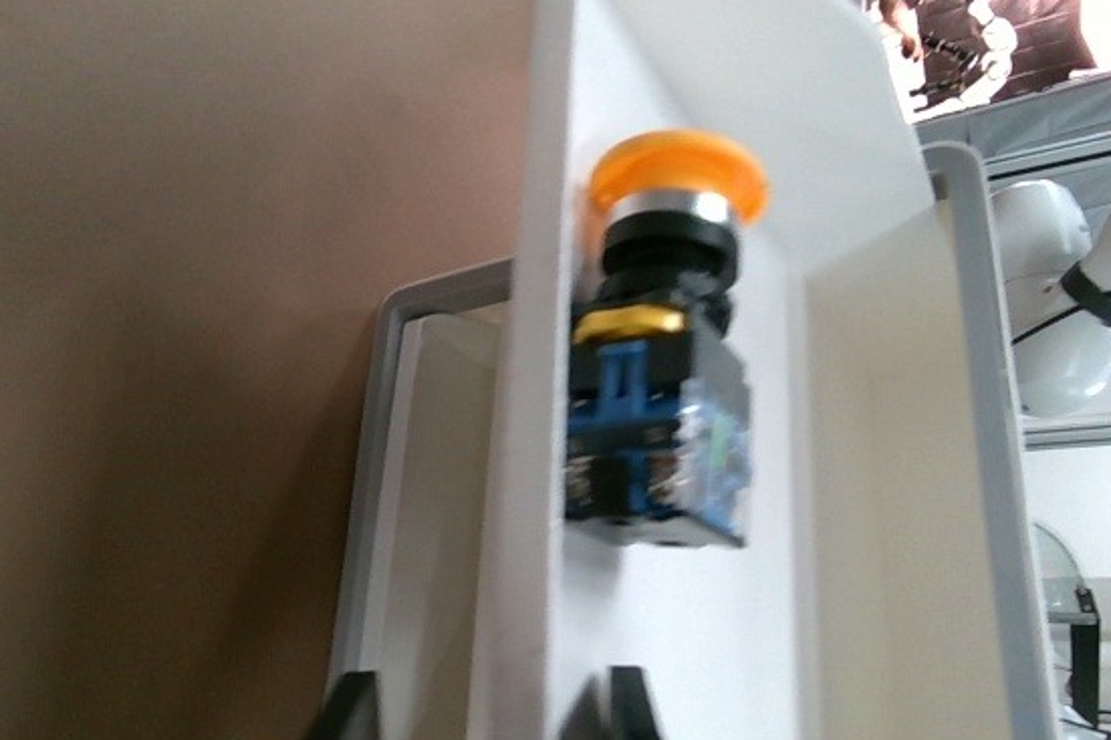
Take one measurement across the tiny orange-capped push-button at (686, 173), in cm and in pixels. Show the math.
True size ≈ 4.4 cm
Edges: (594, 167), (765, 179)
Apparent size = √((765 - 594)² + (179 - 167)²) = 171 px
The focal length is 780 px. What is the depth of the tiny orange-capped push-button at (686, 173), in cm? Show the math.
Depth = focal length · true size / apparent size = 780 · 4.4 / 171 = 20.1 cm
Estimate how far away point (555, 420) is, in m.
0.152
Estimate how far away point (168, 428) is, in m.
0.304
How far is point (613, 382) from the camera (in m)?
0.165
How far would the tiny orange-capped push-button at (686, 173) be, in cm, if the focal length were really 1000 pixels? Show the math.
Depth = focal length · true size / apparent size = 1000 · 4.4 / 171 = 25.7 cm
